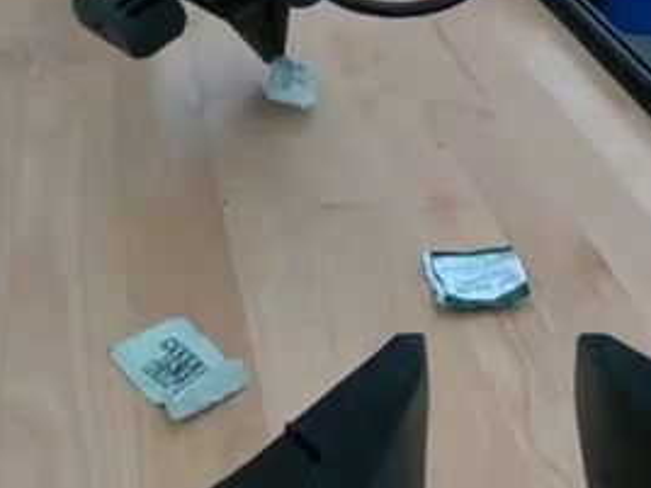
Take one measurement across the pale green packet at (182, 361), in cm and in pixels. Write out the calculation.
Real size ≈ 3.2 cm
Opposite edges: (150, 401), (202, 338)
Apparent size = √((202 − 150)² + (401 − 338)²) = 82 px
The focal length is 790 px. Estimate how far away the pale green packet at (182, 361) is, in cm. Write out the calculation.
Depth = focal length × real size ÷ apparent size = 790 × 3.2 ÷ 82 = 30.8 cm
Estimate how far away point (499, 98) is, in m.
0.528
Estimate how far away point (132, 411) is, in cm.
28.9
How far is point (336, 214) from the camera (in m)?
0.400
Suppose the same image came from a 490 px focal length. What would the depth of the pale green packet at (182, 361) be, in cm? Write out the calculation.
Depth = focal length × real size ÷ apparent size = 490 × 3.2 ÷ 82 = 19.1 cm
